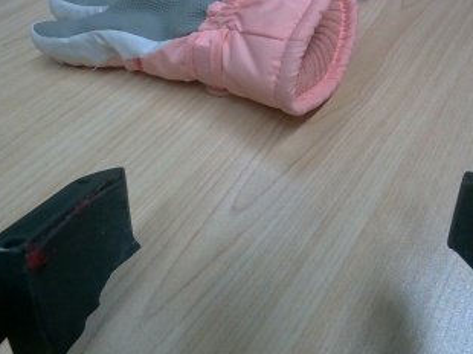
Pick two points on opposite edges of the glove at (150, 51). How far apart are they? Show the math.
Real size ≈ 18.6 cm
Edge pixels: (41, 51), (350, 51)
Size in pixels = 350 - 41 = 309 px
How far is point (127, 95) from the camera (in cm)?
19.0
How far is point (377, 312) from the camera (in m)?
0.11
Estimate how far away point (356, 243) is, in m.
0.12
